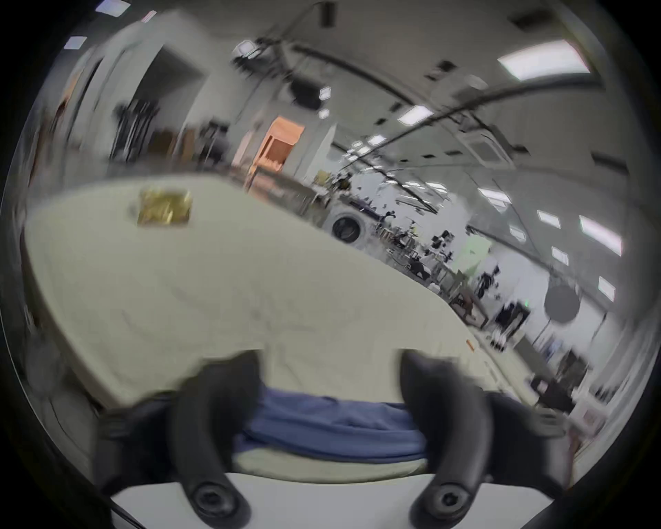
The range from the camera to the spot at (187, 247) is 14.8 inches.
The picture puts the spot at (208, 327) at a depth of 10.2 inches.
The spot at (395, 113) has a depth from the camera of 250.9 inches.
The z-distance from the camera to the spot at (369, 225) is 93.1 inches.
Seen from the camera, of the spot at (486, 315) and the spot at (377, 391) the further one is the spot at (486, 315).
